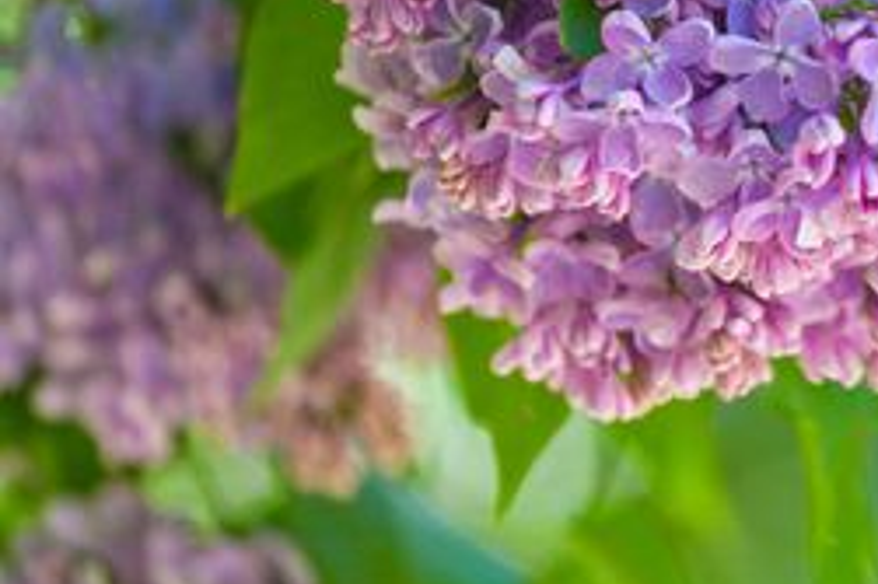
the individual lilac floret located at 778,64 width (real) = 1.5 centimetres
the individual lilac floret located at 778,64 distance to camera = 66.6 centimetres
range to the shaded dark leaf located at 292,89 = 75.5 centimetres
